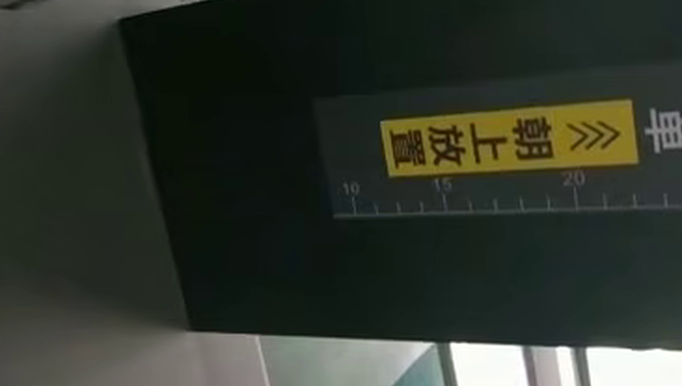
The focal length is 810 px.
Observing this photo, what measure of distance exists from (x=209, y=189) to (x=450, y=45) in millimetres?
118

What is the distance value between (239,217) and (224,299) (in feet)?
0.125

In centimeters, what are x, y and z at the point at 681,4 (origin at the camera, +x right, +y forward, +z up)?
(9.5, 21.5, 5.2)

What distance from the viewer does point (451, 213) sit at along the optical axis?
0.884ft

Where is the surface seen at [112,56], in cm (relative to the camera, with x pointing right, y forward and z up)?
(-9.0, 32.0, 5.5)

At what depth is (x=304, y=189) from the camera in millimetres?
297

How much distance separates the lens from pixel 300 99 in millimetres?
287

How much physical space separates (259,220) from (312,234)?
23 millimetres

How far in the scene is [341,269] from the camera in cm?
29.8

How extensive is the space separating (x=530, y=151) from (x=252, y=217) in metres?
0.115

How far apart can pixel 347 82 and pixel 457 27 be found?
0.045 meters

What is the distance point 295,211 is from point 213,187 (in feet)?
0.126

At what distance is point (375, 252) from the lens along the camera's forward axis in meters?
0.289

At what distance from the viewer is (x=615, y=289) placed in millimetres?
248

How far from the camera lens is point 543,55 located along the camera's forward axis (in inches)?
9.40

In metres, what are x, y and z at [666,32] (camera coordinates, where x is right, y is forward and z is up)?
(0.092, 0.220, 0.045)

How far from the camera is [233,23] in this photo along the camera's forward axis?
0.294 metres

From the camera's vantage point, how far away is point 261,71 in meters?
0.293
